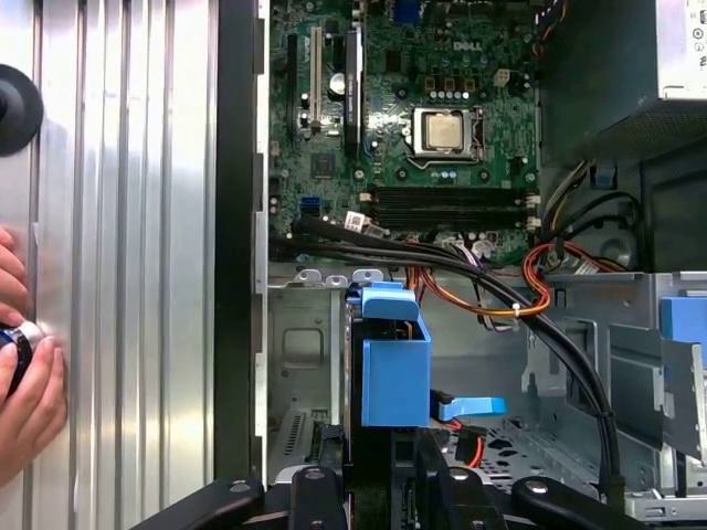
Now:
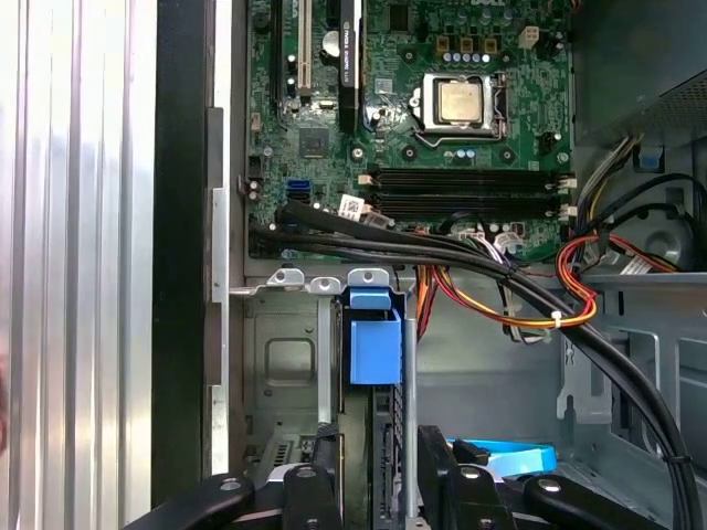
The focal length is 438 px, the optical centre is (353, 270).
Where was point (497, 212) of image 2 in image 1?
[475, 223]
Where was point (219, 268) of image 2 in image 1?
[260, 269]
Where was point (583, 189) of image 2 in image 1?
[547, 203]
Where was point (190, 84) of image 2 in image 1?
[240, 137]
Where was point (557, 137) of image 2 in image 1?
[524, 161]
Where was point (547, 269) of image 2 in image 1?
[517, 271]
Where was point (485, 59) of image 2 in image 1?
[465, 95]
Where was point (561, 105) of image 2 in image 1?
[529, 133]
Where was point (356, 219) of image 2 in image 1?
[358, 230]
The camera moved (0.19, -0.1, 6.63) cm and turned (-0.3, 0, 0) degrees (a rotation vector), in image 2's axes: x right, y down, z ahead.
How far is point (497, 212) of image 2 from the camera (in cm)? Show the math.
In image 1: (475, 223)
Lens distortion: small
With the camera's turn undone = (475, 223) rotated by (0.3, 0, 0) degrees = (475, 221)
Shift in x = 475 - 497 = -22 px
Pixels from centre = 475 - 353 = 122 px
Depth = (focal length * move right - pixels from centre * move ahead) / shift = (438 * 0.19 - 122 * 6.63) / (-22) = (83.22 - 808.86) / (-22) = -725.64 / (-22) = 33.0 cm
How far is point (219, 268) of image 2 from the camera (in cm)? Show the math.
In image 1: (260, 269)
Lens distortion: small
With the camera's turn undone = (260, 269) rotated by (0.3, 0, 0) degrees = (260, 267)
Shift in x = 260 - 219 = 41 px
Pixels from centre = 260 - 353 = -93 px
Depth = (focal length * move right - pixels from centre * move ahead) / shift = (438 * 0.19 - (-93) * 6.63) / 41 = (83.22 - (-616.59)) / 41 = 699.81 / 41 = 17.1 cm
